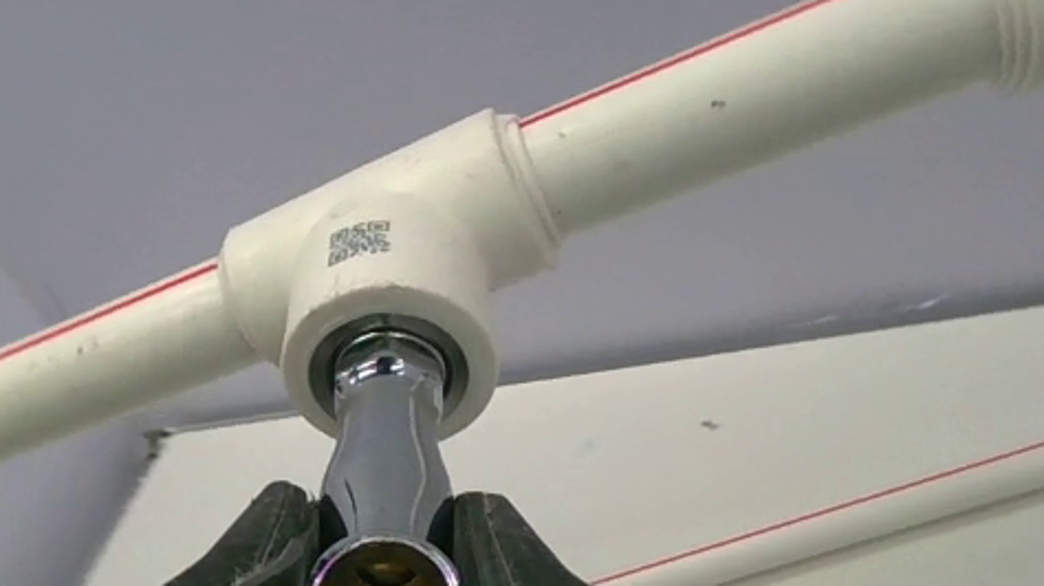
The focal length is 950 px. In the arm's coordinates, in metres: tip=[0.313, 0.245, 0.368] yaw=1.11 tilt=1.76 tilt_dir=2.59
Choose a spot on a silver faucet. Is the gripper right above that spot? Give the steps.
Silver faucet: pixel (382, 538)
Where the gripper would land: (388, 515)
Error right in the picture ~ 0.007 m
Error up in the picture ~ -0.020 m
Picture right, in the arm's axes = (cos(yaw), sin(yaw)) = (cos(1.11), sin(1.11)) = (0.445, 0.896)
Picture up, in the arm's axes = (-sin(yaw), cos(yaw)) = (-0.896, 0.445)
Move = error right * picture right + error up * picture up = 0.007 * (0.445, 0.896) + (-0.020) * (-0.896, 0.445) = (0.021, -0.003) m
New position = tip + move = (0.313, 0.245) + (0.021, -0.003) = (0.334, 0.242) m
Distance to move = sqrt(0.021**2 + (-0.003)**2) = 0.021 m
Lined up (within 0.02 m)? 0.021 >= 0.02, so no
